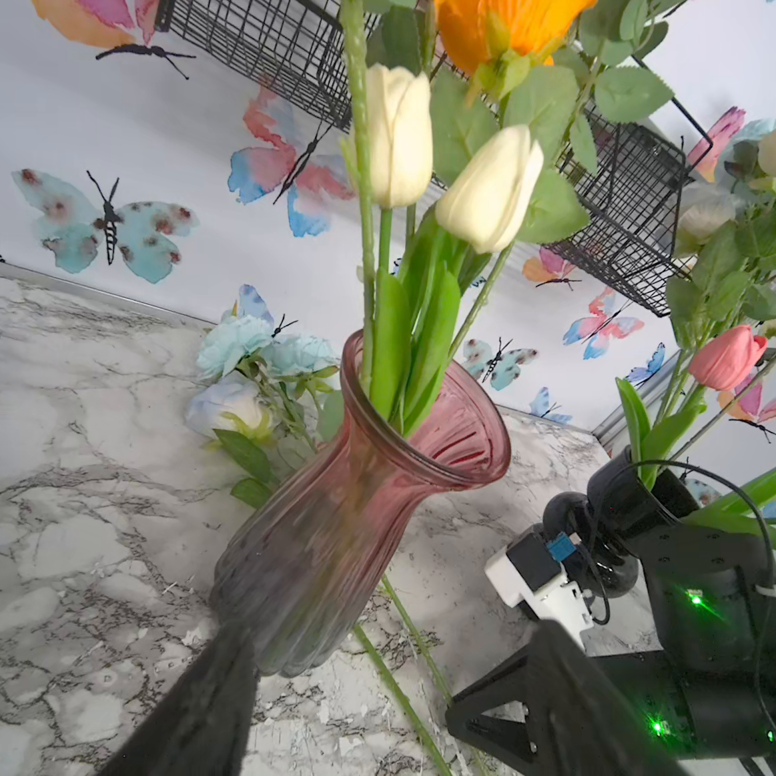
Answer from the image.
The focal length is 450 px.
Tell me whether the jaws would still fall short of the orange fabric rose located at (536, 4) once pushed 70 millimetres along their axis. Yep
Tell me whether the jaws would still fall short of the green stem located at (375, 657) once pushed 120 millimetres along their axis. Yep
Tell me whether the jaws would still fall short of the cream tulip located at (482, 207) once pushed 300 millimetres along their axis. Nope
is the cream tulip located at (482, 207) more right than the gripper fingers Yep
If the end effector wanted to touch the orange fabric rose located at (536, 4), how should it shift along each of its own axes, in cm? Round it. Right by 7 centimetres / up by 14 centimetres / forward by 18 centimetres
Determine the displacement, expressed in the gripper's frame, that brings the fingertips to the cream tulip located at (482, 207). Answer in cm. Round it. Right by 4 centimetres / up by 7 centimetres / forward by 12 centimetres
